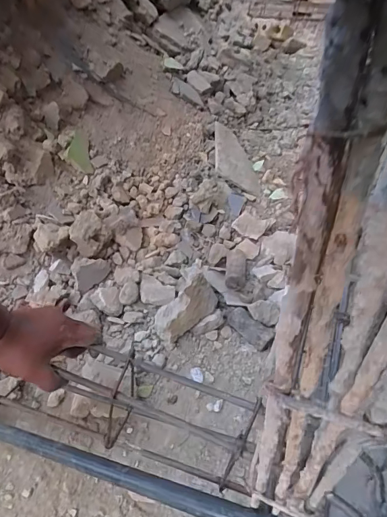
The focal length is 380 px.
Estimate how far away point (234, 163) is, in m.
1.19
